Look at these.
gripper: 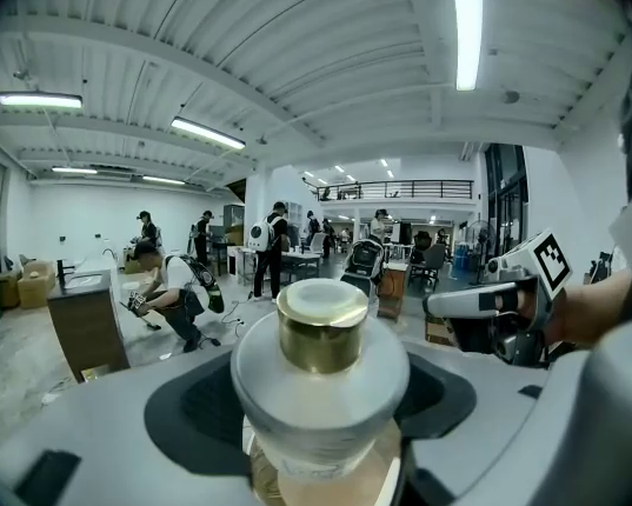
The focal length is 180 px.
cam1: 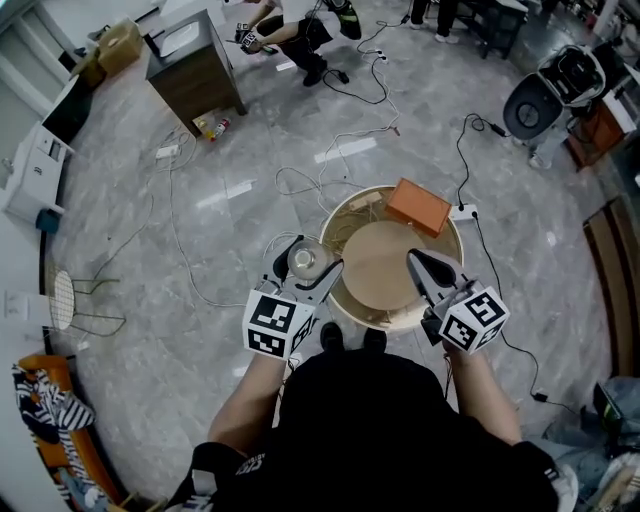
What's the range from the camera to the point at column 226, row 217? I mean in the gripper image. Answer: About 5.39 metres.
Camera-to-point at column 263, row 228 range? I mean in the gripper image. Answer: About 2.80 metres.
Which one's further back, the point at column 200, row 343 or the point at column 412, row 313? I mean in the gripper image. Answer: The point at column 412, row 313.
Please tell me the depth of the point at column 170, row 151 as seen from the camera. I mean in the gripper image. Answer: About 3.10 metres.
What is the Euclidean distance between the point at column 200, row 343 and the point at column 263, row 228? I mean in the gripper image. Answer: About 1.85 metres.
